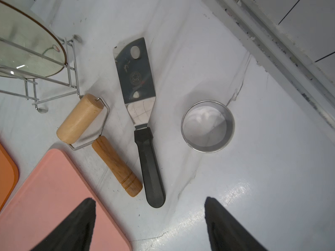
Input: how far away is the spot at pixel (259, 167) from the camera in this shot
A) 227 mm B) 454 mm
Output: A
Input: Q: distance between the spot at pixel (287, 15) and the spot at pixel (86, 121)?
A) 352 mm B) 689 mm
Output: A
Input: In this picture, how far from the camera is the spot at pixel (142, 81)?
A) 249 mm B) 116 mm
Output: A
